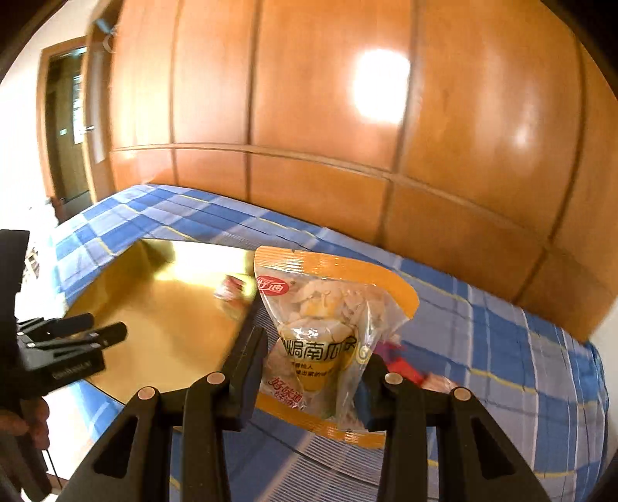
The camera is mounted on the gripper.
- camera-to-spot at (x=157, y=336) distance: 276 millimetres.
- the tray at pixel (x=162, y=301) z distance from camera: 327 millimetres.
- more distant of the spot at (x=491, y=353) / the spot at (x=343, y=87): The spot at (x=343, y=87).
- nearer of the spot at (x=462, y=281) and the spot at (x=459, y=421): The spot at (x=459, y=421).
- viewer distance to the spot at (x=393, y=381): 71 millimetres.
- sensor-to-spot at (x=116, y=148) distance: 918 millimetres.
